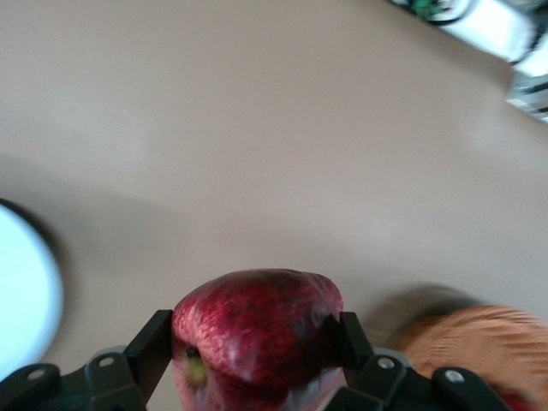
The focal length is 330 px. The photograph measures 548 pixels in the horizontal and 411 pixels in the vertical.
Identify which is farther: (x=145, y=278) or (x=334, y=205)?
(x=334, y=205)

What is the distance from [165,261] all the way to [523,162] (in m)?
0.461

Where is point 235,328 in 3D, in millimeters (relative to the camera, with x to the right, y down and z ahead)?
(-17, 50, 138)

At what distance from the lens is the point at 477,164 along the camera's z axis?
41.6cm

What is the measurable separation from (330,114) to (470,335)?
0.990 ft

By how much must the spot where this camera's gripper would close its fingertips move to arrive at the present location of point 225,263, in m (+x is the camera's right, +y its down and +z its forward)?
(-0.046, -0.003, 0.201)

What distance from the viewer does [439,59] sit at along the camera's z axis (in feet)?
1.300

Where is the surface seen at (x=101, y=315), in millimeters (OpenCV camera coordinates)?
(-183, 111, 344)

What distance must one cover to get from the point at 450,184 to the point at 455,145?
49 millimetres

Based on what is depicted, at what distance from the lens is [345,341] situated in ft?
0.440

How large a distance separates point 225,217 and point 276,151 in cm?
9.1

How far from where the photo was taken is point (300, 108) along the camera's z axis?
36.9 centimetres

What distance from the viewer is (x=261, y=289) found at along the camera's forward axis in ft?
0.500

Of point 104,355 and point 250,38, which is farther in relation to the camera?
point 250,38

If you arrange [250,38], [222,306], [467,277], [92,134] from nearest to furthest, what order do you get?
[222,306] < [92,134] < [250,38] < [467,277]

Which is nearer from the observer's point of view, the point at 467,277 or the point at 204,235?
the point at 204,235

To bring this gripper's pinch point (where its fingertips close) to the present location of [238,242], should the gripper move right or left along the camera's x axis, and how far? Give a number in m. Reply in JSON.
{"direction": "left", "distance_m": 0.032}

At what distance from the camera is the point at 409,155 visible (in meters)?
0.398

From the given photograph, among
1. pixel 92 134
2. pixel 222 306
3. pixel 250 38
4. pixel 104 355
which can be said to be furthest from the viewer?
pixel 250 38

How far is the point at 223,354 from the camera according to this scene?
0.133 m

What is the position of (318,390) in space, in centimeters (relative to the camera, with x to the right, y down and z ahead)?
(1.8, 7.9, 14.4)

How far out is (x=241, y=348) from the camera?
133 mm

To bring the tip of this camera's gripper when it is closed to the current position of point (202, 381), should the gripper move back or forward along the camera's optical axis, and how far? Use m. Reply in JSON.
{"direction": "back", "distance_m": 0.027}

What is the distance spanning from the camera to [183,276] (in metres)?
0.358

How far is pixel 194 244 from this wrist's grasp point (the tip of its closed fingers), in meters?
0.210

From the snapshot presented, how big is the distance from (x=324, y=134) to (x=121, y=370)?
320mm

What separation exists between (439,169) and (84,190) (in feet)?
1.323
